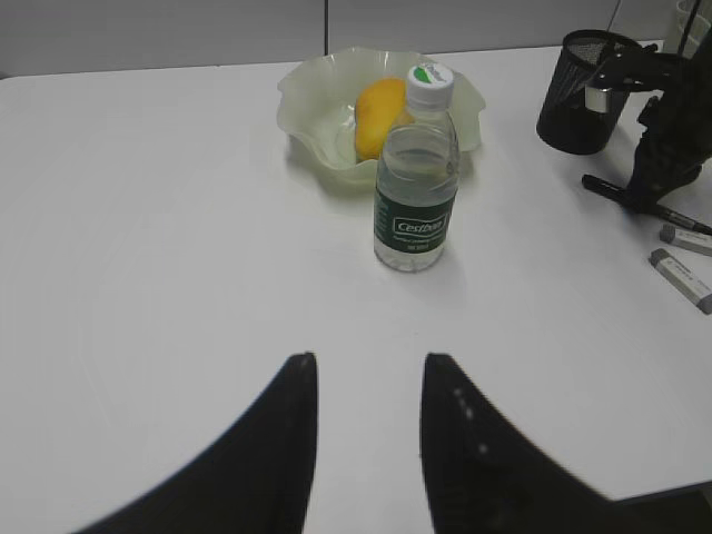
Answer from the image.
For grasp planning: is the width of the bottle more than 1.1 inches?
A. No
B. Yes
B. Yes
Given the location of the bottle seen at (416,183), what camera-frame translation (left/right, up/down, forward/back) would bring the mango seen at (382,100) to it?
A. 0.7 inches right, 3.9 inches down and 5.9 inches back
B. 0.7 inches right, 3.9 inches up and 5.9 inches back
A. 0.7 inches right, 3.9 inches down and 5.9 inches back
